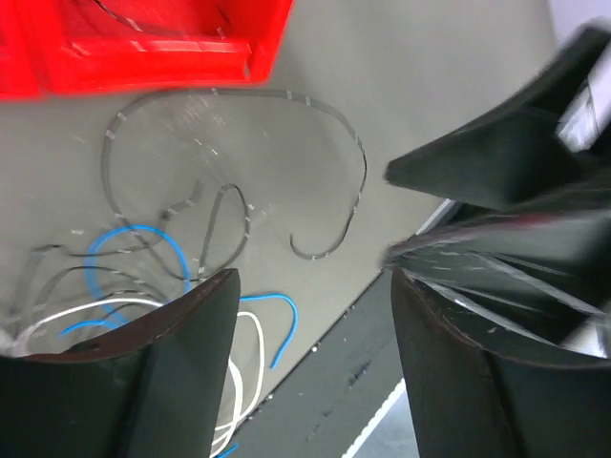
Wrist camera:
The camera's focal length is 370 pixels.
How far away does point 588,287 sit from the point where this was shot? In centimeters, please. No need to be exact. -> About 14 centimeters
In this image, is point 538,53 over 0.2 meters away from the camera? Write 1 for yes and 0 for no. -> 1
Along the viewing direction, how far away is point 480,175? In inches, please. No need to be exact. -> About 8 inches
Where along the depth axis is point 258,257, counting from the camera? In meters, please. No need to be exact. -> About 0.29 meters
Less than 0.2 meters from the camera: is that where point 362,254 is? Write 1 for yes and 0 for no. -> 0
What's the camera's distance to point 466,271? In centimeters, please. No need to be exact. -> About 15 centimeters
